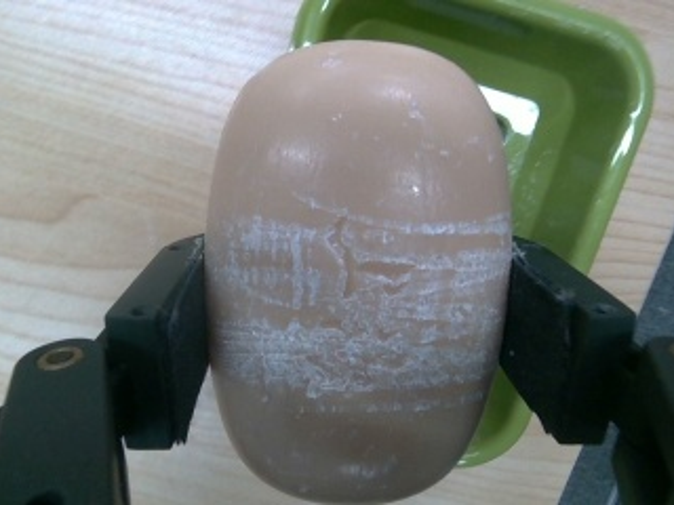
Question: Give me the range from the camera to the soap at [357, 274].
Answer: From the viewpoint of this photo, the soap at [357, 274] is 6.6 centimetres away.

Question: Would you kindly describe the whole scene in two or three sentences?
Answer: A gripper with two dark fingers is holding a smooth, rounded tan object that looks like a bar of soap. Behind it, a glossy green dish rests on a light surface with a wood grain. A strip of dark grey is visible at the right edge.

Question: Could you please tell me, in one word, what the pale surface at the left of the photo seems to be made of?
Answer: Wood

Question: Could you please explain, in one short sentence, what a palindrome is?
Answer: A palindrome is a word or phrase that reads the same forwards and backwards, such as "level".

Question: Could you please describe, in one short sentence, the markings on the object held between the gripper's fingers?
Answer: It has whitish, flaky streaks and small cracks running across its middle.

